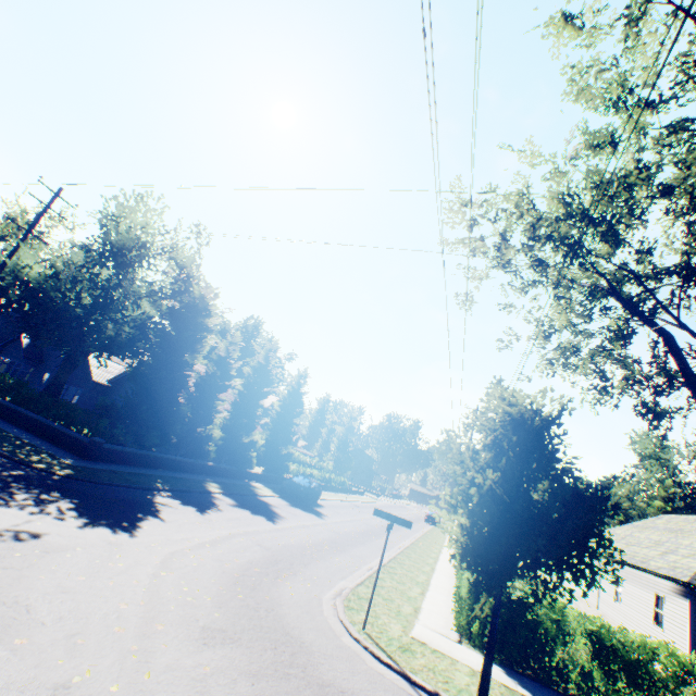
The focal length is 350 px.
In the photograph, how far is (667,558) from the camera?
1869 cm

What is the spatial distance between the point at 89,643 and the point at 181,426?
52.6ft

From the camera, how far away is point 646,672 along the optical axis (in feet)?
26.1

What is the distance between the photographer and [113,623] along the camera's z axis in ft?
17.3

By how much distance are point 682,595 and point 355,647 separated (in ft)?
59.2

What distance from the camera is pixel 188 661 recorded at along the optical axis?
5023 millimetres

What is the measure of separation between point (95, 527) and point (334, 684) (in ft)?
21.8

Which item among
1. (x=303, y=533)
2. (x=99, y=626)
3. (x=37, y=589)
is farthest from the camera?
(x=303, y=533)

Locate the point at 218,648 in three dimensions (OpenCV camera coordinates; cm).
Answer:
(-207, 479, 554)

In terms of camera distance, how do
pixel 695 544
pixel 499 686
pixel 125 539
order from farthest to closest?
1. pixel 695 544
2. pixel 125 539
3. pixel 499 686

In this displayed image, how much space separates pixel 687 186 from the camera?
1297 cm

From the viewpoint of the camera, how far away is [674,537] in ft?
70.4

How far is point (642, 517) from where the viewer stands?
198ft

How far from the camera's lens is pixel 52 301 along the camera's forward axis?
1970 cm

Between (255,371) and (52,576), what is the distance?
21.8m

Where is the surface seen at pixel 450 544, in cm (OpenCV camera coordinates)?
(226, 432, 766)

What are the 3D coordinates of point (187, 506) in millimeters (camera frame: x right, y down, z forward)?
(-6215, 6131, 13484)

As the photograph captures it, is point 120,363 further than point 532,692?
Yes

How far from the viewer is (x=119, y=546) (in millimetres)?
7934

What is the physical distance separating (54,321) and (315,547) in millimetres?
17710

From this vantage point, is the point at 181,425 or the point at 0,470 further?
the point at 181,425

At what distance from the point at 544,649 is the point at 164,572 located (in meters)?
9.07

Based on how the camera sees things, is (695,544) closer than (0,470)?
No
